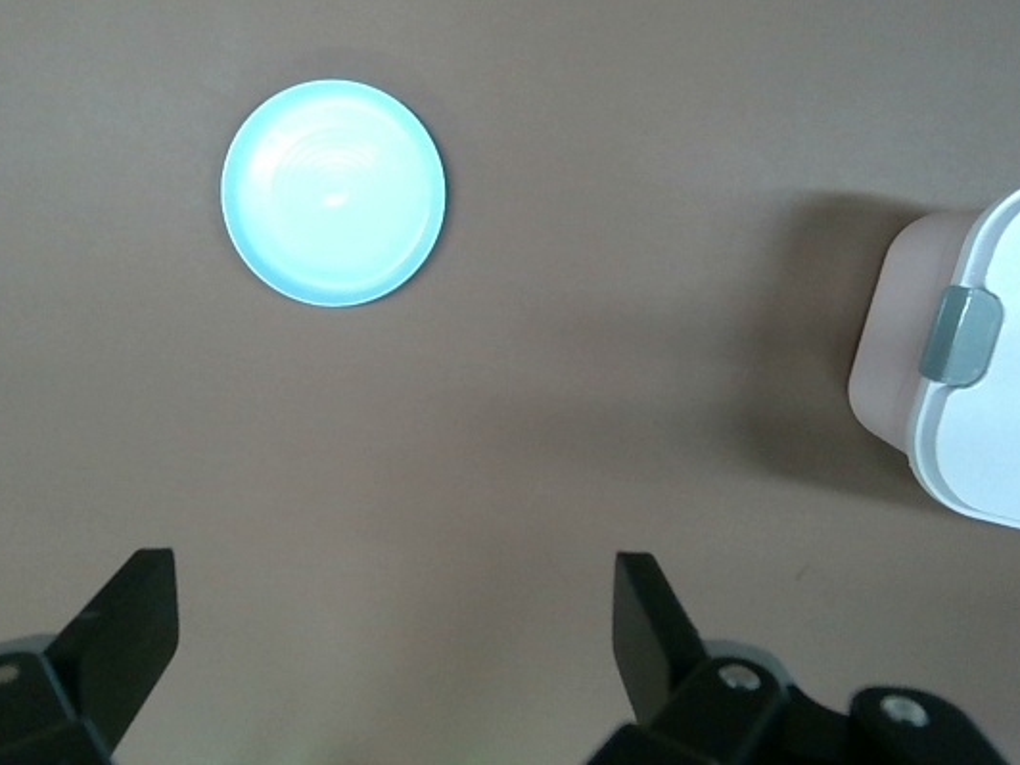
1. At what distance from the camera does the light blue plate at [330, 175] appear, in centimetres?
61.9 centimetres.
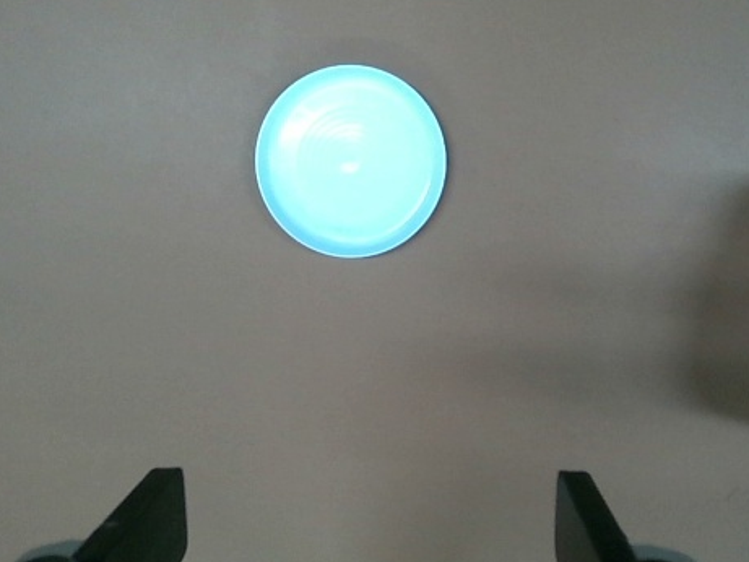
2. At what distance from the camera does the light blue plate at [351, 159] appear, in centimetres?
61.9 centimetres.
